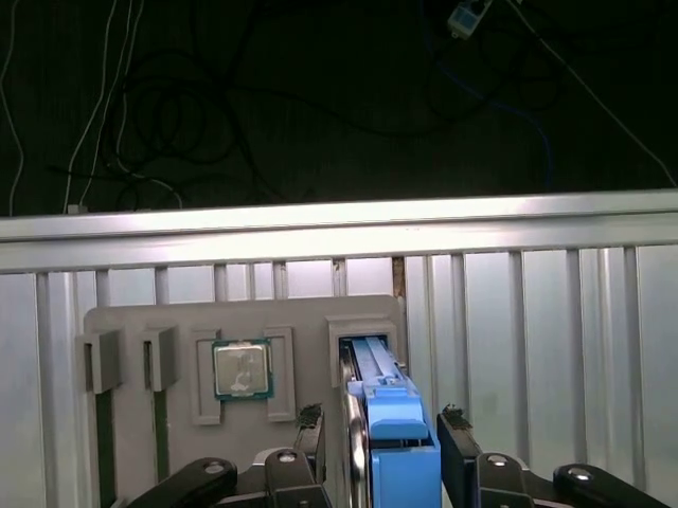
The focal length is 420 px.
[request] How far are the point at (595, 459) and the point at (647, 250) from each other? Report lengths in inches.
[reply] I get 5.9 in.
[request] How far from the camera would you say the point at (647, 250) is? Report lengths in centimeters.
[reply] The depth is 28.5 cm.
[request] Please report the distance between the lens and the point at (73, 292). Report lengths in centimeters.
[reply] About 27.9 cm from the camera.
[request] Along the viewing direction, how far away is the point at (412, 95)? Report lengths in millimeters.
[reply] I'd say 1107 mm.
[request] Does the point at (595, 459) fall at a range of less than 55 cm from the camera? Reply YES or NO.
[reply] YES
